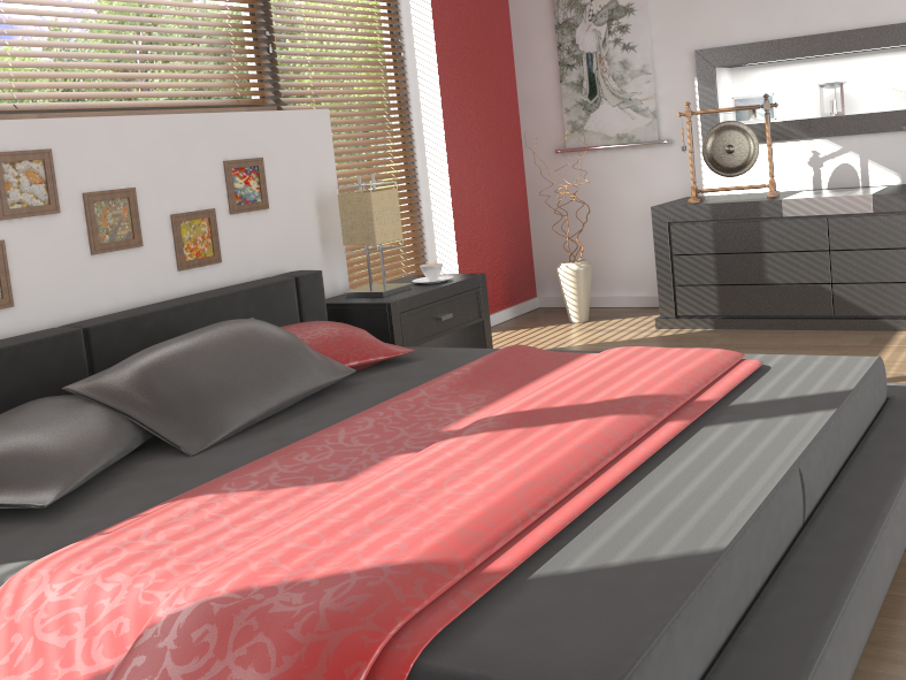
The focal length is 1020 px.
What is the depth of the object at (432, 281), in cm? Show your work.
Edges: (411, 282), (453, 277)
True size ≈ 18.3 cm
Size in the image = √((453 - 411)² + (282 - 277)²) = 42 px
Distance = focal length × true size / size in the image = 1020 × 18.3 / 42 = 444.4 cm
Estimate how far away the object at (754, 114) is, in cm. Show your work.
Edges: (733, 111), (775, 111)
True size ≈ 22.0 cm
Size in the image = 775 - 733 = 42 px
Distance = focal length × true size / size in the image = 1020 × 22.0 / 42 = 534.3 cm
